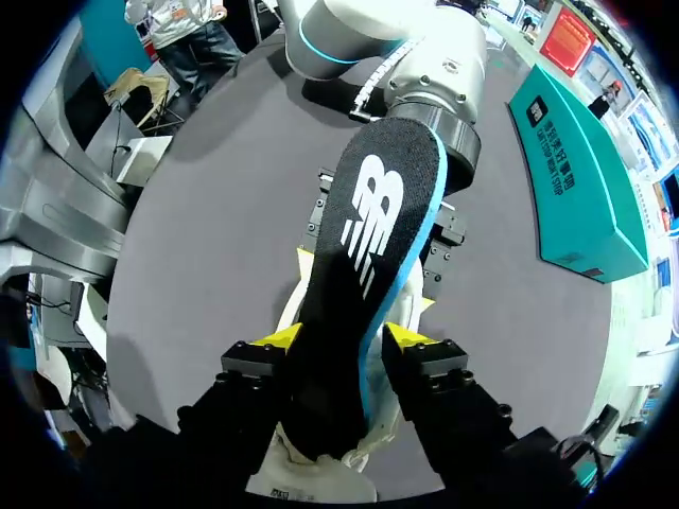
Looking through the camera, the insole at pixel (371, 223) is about 9.8cm away.
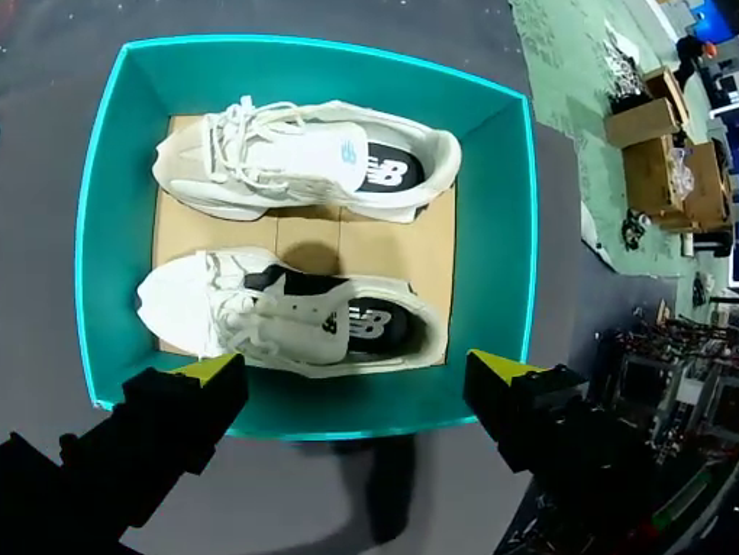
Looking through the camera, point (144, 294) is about 23.0cm away.
